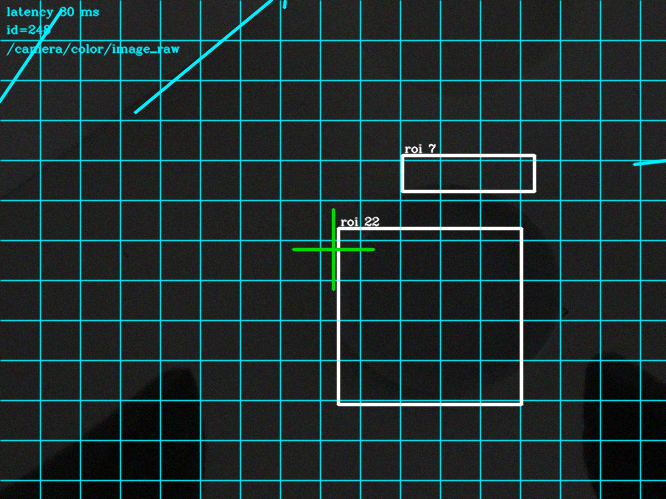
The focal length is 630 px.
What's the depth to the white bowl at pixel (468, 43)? 518 mm
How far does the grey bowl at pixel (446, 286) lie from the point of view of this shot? 518 mm
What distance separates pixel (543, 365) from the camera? 477 mm
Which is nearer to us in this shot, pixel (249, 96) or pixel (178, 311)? pixel (178, 311)
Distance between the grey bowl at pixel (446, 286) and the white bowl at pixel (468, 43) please 203 mm
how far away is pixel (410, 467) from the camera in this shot 450 mm
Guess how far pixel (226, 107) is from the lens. 690 mm
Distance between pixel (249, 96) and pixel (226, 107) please 28 mm
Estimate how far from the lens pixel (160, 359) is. 524 mm
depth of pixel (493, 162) 594 mm
